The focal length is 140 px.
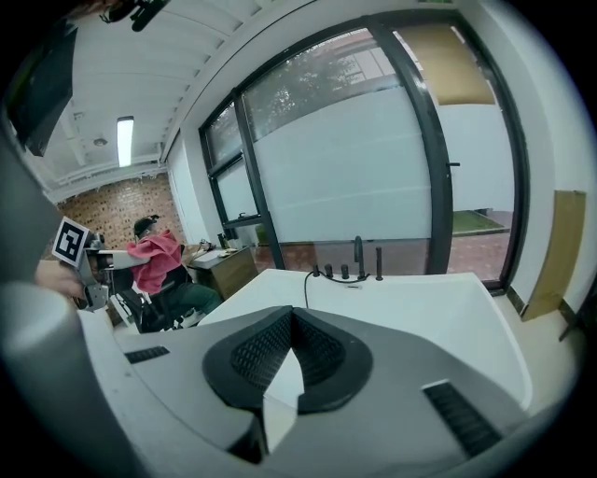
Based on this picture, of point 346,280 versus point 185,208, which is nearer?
point 346,280

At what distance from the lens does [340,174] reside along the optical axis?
1077 mm

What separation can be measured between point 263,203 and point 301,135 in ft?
2.67

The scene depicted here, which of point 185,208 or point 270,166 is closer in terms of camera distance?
point 270,166

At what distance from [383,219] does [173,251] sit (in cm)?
125.6

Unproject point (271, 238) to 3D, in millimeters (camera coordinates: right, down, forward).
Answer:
(-292, -3, 1645)

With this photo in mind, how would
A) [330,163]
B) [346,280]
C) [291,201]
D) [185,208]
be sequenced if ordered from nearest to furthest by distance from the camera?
[346,280] → [330,163] → [291,201] → [185,208]

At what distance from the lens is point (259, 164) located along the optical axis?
1.44 metres

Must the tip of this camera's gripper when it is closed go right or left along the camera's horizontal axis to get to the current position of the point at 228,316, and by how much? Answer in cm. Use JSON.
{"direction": "left", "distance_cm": 42.7}

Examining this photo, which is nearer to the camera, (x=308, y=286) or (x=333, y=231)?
(x=308, y=286)

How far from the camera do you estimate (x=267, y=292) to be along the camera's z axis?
1058mm

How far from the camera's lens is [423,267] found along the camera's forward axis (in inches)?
37.75

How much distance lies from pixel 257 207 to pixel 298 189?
1.755ft

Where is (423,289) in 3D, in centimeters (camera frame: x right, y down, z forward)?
(61.9, 25.0, 53.2)

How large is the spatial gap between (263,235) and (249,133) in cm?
126.4

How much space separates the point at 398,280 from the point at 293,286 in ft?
2.20

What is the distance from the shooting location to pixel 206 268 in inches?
40.72

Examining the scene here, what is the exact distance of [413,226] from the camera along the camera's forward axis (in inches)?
35.98

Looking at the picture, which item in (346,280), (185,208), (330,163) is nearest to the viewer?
(346,280)

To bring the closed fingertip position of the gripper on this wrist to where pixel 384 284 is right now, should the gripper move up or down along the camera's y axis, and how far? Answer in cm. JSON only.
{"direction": "down", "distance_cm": 19.3}

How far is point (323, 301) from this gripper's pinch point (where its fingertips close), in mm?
845

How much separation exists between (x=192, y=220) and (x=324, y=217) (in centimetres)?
216.6

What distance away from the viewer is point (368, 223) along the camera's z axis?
109.5cm

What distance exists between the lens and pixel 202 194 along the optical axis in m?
1.83

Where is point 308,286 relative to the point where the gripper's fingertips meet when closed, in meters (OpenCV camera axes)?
(0.084, 0.261, 0.799)

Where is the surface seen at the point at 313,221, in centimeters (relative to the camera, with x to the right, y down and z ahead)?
(16.8, -16.6, 135.7)

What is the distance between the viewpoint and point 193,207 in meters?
1.89
